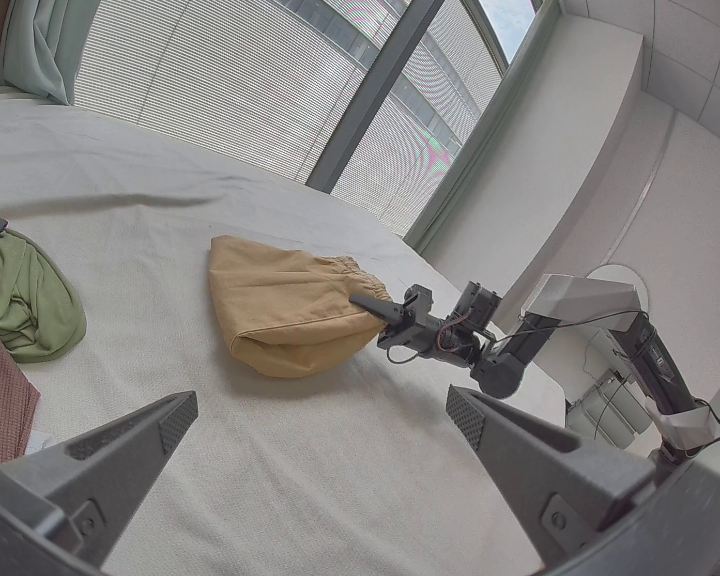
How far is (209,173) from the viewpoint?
653 mm

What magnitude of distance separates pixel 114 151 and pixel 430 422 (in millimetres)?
862

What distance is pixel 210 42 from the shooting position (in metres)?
0.667

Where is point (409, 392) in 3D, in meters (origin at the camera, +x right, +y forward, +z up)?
(0.079, 0.410, -0.163)

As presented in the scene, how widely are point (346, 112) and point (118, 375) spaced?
60.22 inches

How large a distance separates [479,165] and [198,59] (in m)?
1.976

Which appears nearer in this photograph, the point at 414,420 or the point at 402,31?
the point at 414,420

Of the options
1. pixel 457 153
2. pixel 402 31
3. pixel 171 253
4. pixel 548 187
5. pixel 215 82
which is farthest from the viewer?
pixel 457 153

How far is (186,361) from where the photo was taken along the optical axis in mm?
229

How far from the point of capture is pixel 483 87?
5.353ft

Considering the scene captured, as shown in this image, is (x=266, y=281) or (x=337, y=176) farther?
(x=337, y=176)

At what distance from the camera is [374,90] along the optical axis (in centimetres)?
119.0

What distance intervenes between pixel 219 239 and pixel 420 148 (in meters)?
1.669

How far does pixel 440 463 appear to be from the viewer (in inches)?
12.75

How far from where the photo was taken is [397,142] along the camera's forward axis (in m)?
1.526

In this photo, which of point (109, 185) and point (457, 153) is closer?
point (109, 185)

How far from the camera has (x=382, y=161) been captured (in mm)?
1556

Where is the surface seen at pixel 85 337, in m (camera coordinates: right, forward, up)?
(-0.248, 0.168, -0.054)

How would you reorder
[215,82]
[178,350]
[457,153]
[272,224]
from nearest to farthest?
1. [178,350]
2. [272,224]
3. [215,82]
4. [457,153]

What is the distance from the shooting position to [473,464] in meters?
0.353

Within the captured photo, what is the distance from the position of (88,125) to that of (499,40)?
8.552 feet

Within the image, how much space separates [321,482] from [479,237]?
2.050 m

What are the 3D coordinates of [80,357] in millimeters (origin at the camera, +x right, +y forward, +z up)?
(-238, 154, -69)
